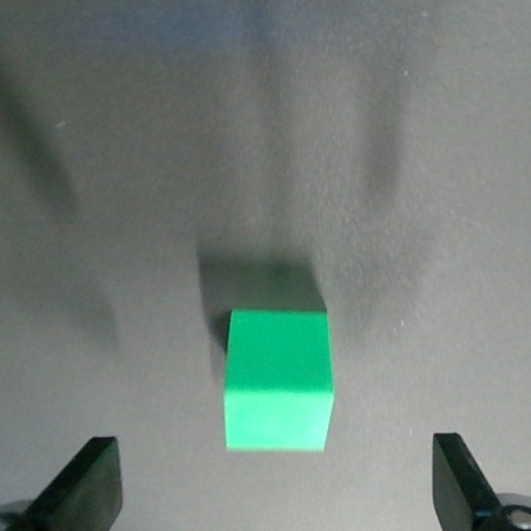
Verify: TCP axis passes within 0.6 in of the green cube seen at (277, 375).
No.
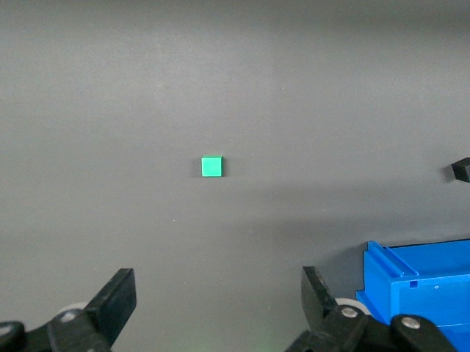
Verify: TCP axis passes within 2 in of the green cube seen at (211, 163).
No.
